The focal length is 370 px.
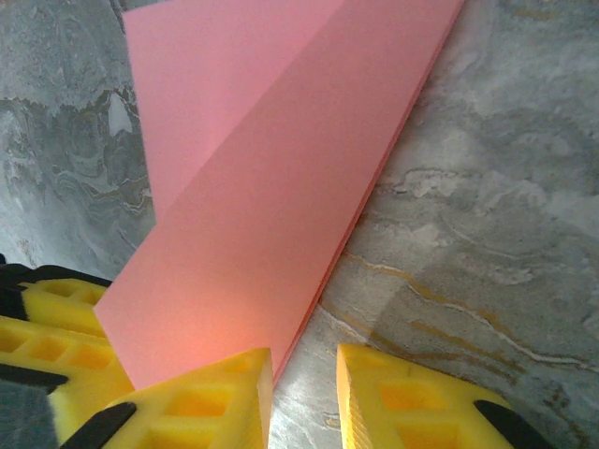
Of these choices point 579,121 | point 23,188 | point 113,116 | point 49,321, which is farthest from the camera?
point 23,188

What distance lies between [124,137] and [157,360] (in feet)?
0.322

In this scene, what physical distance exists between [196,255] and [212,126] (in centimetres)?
4.0

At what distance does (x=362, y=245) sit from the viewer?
87 millimetres

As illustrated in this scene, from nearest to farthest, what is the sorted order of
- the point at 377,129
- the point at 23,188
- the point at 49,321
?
the point at 377,129, the point at 49,321, the point at 23,188

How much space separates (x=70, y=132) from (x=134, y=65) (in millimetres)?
81

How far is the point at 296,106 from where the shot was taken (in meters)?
0.088

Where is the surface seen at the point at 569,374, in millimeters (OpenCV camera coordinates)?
(47, 26, 64)

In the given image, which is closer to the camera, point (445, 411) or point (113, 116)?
point (445, 411)

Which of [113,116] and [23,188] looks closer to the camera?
[113,116]

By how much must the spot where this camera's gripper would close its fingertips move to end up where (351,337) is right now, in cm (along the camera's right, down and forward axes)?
(1.2, -0.6, 0.1)

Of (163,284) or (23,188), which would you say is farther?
(23,188)

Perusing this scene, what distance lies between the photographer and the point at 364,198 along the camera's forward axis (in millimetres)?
84

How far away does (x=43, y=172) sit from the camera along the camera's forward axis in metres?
0.235

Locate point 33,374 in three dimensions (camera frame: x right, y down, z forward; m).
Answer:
(-0.069, 0.038, 0.093)

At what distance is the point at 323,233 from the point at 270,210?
15mm

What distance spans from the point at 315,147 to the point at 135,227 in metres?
0.111

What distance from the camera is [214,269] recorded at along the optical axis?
10.4 cm

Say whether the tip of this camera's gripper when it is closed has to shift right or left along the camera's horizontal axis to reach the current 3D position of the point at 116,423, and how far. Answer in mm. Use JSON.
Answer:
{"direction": "left", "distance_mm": 31}

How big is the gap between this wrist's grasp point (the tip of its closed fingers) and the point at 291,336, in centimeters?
1.2

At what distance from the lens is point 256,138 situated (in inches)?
3.77

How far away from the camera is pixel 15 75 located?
0.781 ft

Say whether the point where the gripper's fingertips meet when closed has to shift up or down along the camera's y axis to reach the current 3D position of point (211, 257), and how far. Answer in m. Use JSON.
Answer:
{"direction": "up", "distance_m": 0.026}

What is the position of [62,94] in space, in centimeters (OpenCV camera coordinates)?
(-12.7, -7.0, 19.2)

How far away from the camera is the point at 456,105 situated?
0.223 ft

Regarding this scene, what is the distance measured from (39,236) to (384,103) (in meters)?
0.287

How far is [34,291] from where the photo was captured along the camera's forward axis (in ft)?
0.419
